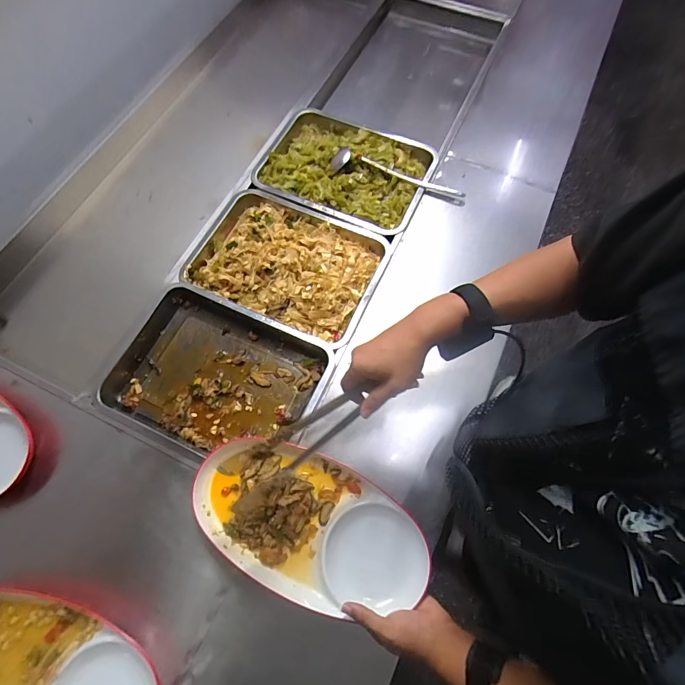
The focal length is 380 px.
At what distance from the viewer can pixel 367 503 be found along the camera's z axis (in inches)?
21.50

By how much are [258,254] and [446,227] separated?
1.285 ft

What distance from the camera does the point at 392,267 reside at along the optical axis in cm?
78.7

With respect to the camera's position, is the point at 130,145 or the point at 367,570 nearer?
the point at 367,570

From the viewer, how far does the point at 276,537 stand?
536 mm

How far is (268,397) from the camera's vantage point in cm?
68.1

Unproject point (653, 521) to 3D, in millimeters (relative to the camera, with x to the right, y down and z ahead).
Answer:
(203, 117, 251)

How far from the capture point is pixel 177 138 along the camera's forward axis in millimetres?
871

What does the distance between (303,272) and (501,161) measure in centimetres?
93.3

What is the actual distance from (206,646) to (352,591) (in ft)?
0.674

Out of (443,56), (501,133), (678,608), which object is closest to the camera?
(678,608)

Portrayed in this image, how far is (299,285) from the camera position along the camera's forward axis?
2.337ft

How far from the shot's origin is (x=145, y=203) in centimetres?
90.5

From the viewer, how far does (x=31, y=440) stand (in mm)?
622

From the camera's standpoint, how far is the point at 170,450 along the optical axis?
2.000 feet

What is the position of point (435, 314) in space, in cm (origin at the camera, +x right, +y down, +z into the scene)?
(10.8, -3.2, 44.4)

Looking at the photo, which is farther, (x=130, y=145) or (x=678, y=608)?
(x=130, y=145)

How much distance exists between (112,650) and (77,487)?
0.771ft

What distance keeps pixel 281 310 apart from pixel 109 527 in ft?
1.423

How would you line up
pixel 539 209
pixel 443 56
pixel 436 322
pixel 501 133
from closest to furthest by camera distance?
1. pixel 436 322
2. pixel 539 209
3. pixel 501 133
4. pixel 443 56

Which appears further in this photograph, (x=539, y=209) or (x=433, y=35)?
(x=433, y=35)

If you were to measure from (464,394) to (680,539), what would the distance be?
44.7cm

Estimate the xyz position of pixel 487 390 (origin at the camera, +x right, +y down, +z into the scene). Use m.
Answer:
(0.249, 0.083, 0.661)
